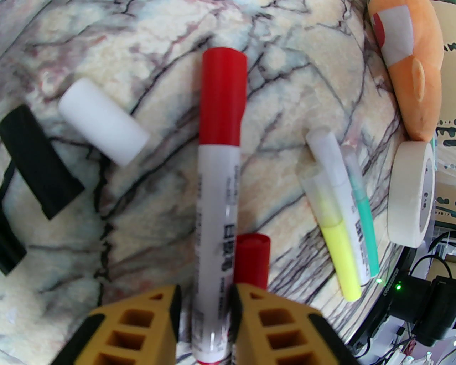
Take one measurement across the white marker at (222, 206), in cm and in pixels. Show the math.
True size ≈ 1.4 cm
Opposite edges: (197, 205), (237, 207)
Apparent size = √((237 − 197)² + (207 − 205)²) = 40 px
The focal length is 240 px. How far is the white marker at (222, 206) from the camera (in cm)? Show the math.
Depth = focal length × true size / apparent size = 240 × 1.4 / 40 = 8.4 cm
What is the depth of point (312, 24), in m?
0.120
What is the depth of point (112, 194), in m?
0.081
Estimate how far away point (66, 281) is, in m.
0.074
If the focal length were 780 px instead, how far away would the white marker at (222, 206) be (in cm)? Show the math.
Depth = focal length × true size / apparent size = 780 × 1.4 / 40 = 27.3 cm
